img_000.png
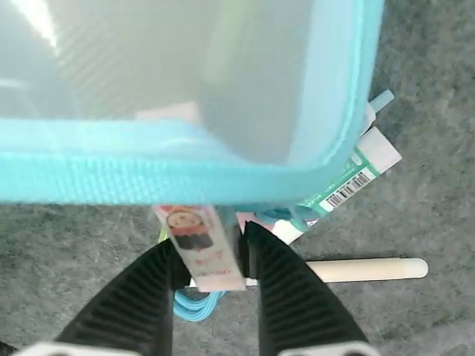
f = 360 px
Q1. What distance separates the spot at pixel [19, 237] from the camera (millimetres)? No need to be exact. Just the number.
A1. 213

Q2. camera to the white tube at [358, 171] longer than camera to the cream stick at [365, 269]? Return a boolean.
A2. False

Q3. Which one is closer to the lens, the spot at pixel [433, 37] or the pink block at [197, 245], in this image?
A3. pink block at [197, 245]

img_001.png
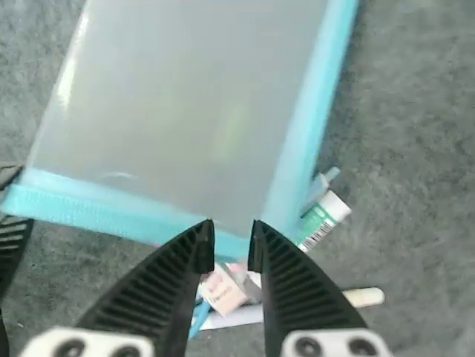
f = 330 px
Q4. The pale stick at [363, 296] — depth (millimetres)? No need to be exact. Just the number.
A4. 245

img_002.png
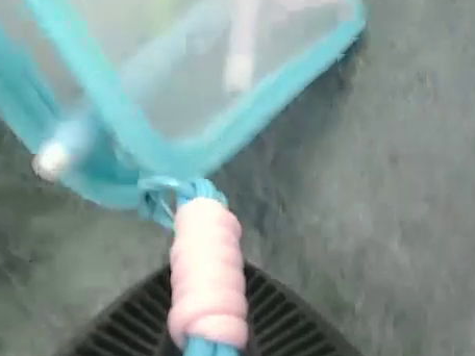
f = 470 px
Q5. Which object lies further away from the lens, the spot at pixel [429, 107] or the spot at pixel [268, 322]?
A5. spot at pixel [429, 107]

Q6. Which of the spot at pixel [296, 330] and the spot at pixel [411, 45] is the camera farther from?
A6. spot at pixel [411, 45]

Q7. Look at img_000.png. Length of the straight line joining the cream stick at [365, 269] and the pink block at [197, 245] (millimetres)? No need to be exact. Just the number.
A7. 132

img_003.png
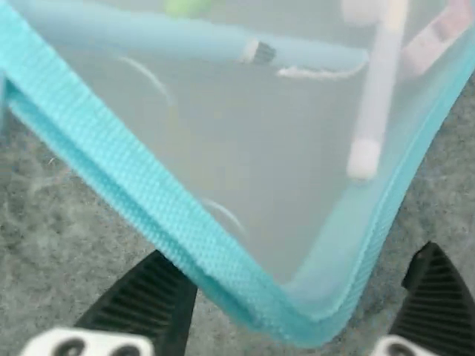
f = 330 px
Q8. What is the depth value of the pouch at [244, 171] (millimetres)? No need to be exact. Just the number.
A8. 161

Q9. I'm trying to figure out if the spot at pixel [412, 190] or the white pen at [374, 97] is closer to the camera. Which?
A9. white pen at [374, 97]

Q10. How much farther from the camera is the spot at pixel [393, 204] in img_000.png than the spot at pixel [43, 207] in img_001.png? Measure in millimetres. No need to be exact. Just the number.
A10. 41

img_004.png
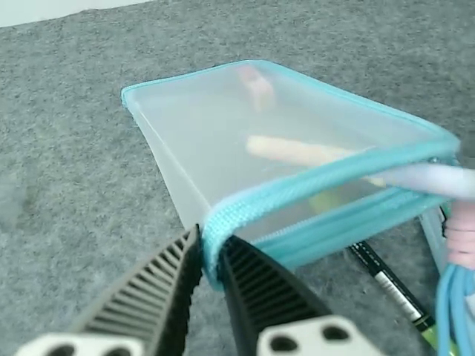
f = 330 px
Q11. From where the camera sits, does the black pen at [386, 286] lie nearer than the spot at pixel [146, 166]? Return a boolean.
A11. True

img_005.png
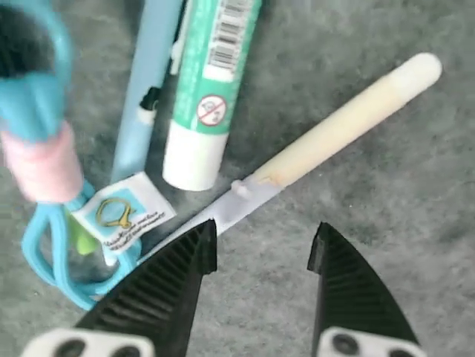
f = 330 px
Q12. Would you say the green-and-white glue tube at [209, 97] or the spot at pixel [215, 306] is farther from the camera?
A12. spot at pixel [215, 306]

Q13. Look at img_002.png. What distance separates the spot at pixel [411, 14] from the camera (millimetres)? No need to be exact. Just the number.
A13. 290

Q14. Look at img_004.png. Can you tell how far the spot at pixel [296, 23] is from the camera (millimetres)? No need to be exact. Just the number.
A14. 336

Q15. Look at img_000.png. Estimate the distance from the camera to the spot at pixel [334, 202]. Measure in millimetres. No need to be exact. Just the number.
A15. 175

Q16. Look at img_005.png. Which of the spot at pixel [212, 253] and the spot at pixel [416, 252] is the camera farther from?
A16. spot at pixel [416, 252]

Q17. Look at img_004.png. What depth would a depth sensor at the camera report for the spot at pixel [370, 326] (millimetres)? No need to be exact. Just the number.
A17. 181

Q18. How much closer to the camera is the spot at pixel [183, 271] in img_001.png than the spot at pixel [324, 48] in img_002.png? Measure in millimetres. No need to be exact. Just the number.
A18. 134

